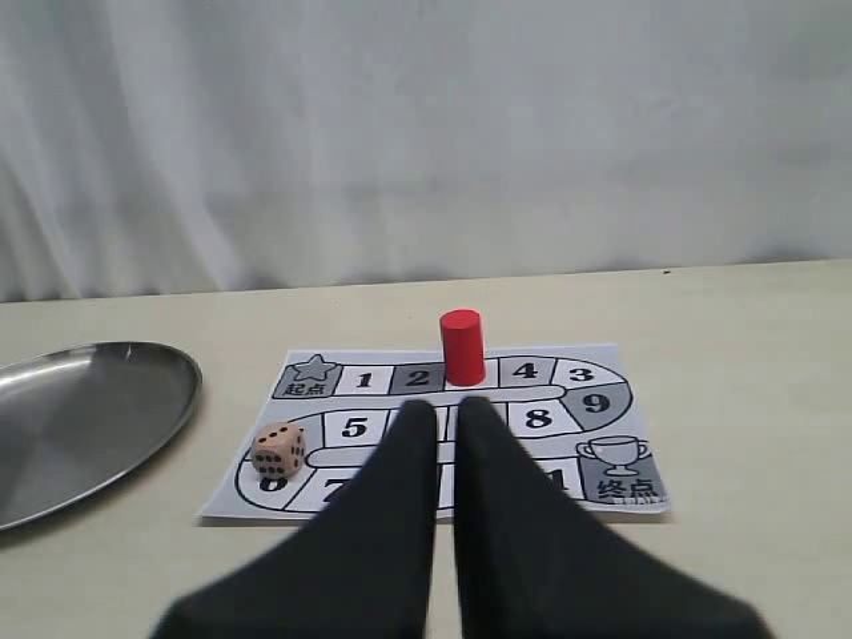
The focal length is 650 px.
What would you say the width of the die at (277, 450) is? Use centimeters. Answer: 3.8cm.
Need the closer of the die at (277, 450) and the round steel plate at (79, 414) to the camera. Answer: The die.
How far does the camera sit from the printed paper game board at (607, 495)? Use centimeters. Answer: 40.8cm.
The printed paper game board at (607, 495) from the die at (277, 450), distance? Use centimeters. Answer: 21.8cm.
